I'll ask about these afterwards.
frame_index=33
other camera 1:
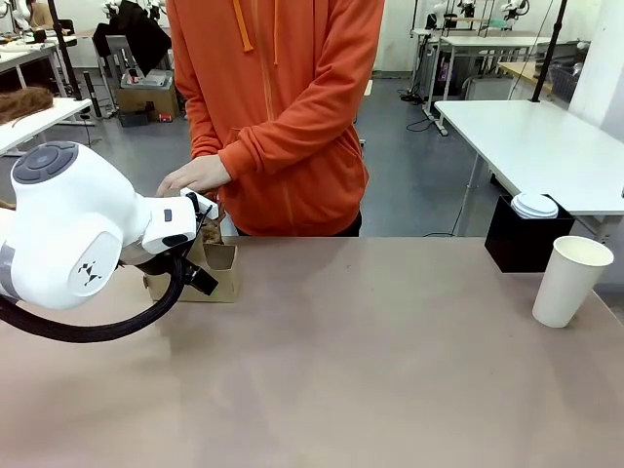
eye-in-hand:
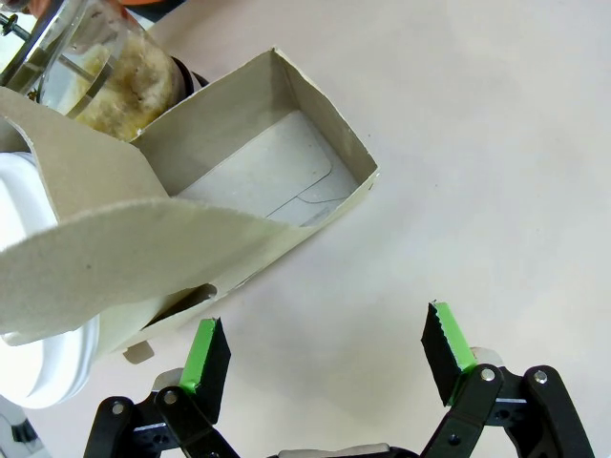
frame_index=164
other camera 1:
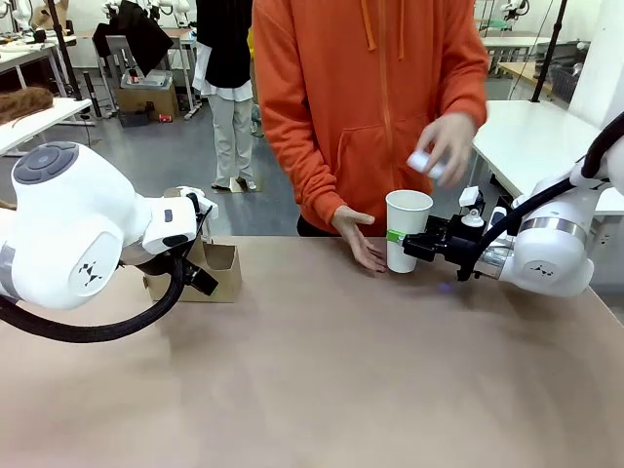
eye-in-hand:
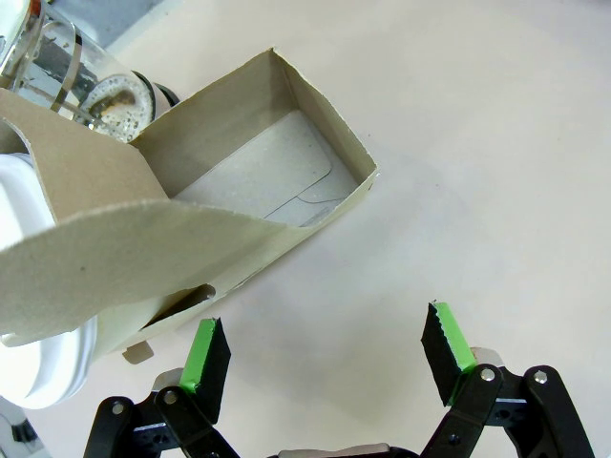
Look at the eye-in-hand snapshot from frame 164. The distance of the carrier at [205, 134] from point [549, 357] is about 29.9 centimetres.
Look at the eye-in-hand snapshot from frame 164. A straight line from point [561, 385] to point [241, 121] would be 22.2 centimetres long.
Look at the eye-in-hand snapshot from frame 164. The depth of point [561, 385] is 7.5 centimetres.
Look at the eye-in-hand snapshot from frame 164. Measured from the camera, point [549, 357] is 21.0 centimetres away.
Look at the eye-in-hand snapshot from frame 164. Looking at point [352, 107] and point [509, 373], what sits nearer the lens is point [509, 373].
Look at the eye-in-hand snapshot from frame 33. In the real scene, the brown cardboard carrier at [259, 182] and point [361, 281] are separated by 10.2 centimetres, point to point.
